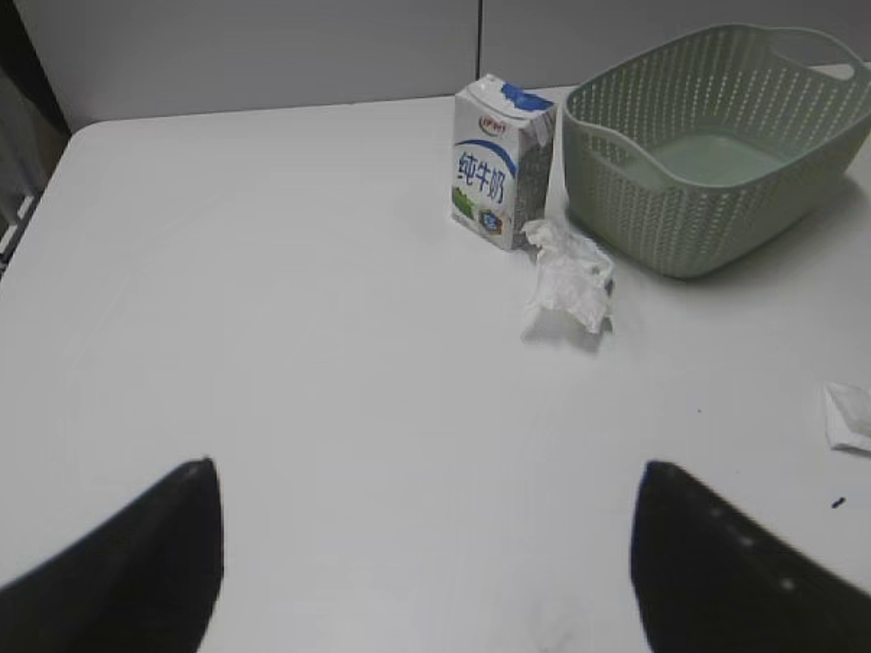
Is the carton located at x=501, y=162 to the gripper's left or to its right?
A: right
B: left
A
How far is the carton located at x=501, y=162 from me, looking through this camera?
A: 0.321 m
B: 0.494 m
B
